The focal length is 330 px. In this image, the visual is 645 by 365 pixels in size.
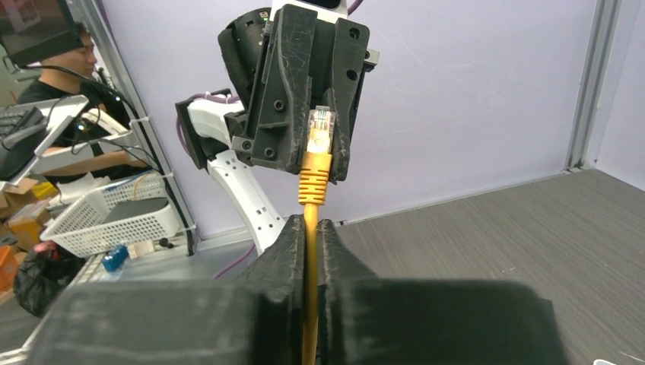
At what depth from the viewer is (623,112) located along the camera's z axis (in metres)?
0.730

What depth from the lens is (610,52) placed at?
72.0 centimetres

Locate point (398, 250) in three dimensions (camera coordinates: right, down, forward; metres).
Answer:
(0.165, 0.131, 0.676)

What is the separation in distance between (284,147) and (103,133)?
649 millimetres

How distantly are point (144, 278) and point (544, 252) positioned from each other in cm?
83.0

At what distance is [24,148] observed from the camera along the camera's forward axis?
1.575 ft

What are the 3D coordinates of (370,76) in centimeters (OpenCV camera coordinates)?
(11.2, -24.1, 71.7)

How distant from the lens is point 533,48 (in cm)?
72.8

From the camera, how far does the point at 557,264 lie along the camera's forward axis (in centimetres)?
57.0

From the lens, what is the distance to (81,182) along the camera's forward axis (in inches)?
45.46

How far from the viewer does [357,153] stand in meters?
0.799

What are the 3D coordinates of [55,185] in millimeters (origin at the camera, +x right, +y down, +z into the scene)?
(-932, -5, 1154)

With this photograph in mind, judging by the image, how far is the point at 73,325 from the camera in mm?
32

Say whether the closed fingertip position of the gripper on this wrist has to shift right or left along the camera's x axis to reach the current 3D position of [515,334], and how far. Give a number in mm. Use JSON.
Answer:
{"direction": "right", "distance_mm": 22}

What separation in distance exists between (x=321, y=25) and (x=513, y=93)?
74.3 cm

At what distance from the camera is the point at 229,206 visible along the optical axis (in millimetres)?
808

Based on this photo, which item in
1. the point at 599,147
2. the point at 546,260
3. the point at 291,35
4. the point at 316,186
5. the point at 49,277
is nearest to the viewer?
the point at 316,186

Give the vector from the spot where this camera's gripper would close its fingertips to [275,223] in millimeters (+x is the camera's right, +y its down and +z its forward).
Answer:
(-65, 40, 371)

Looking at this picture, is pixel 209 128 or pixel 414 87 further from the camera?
pixel 414 87

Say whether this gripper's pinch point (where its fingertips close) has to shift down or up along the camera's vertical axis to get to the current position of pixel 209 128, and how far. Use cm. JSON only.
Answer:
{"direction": "up", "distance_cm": 10.6}

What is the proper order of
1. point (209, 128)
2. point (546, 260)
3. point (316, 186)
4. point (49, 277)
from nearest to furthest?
point (316, 186) < point (209, 128) < point (546, 260) < point (49, 277)

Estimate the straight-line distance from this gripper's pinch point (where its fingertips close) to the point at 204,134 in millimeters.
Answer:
423

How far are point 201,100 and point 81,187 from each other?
91.7 centimetres

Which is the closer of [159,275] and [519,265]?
[519,265]

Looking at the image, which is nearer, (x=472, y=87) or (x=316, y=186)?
(x=316, y=186)

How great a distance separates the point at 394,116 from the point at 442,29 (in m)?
0.204

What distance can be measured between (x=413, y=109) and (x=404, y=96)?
40mm
